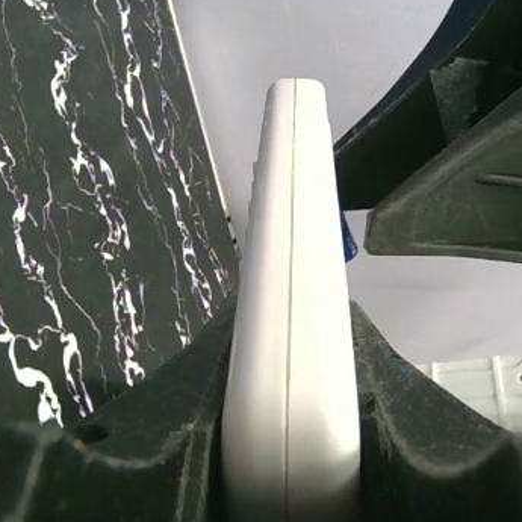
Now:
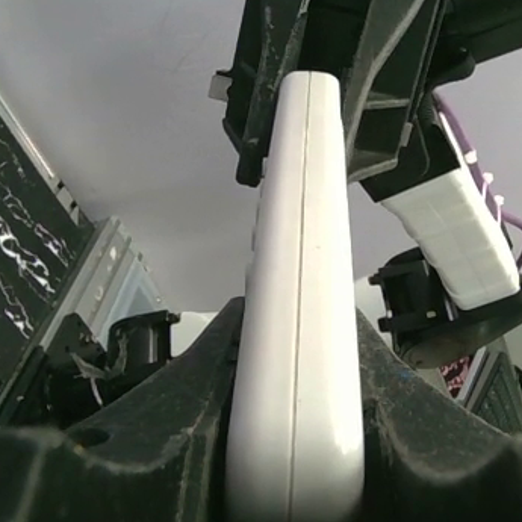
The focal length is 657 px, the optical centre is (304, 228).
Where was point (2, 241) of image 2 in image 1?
[185, 254]
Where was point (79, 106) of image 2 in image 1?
hidden
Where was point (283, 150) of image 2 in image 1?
moved
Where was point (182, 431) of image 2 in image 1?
on the gripper
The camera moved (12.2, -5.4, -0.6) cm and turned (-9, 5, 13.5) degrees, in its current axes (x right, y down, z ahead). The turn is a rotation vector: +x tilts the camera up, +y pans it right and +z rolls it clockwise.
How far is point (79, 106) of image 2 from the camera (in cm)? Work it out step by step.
In image 1: hidden, so can't triangulate
Depth ≈ 78.1 cm
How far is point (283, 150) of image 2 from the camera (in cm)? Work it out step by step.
In image 1: it moved, so can't triangulate
Depth ≈ 13.5 cm
